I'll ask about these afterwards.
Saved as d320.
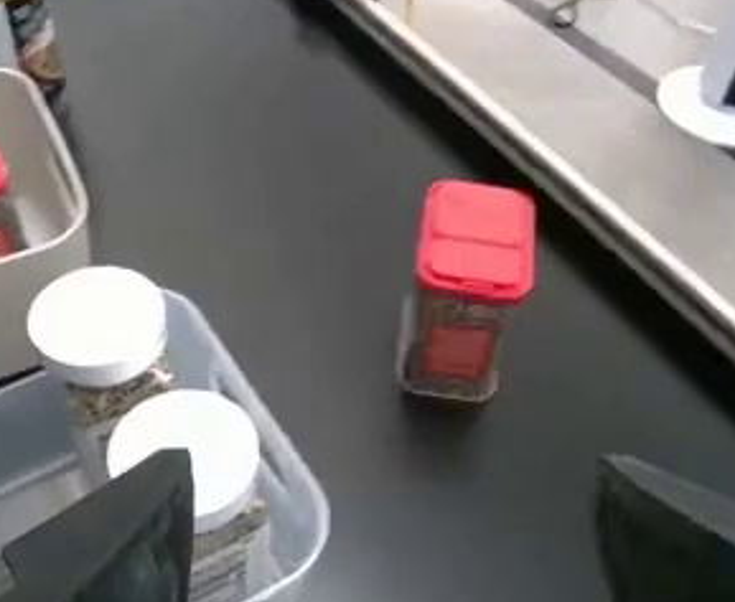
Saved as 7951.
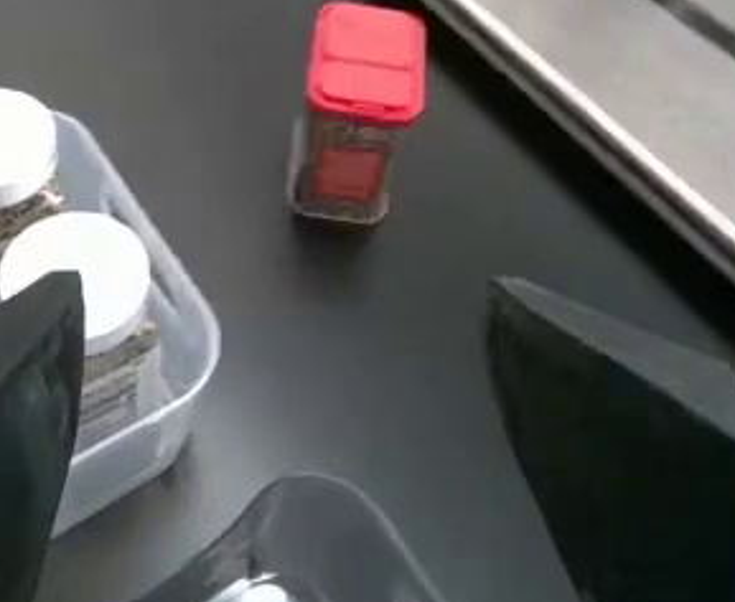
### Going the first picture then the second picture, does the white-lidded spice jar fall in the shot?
No.

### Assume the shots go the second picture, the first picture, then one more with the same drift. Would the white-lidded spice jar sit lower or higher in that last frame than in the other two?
Lower.

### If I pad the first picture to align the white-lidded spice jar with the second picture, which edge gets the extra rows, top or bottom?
Bottom.

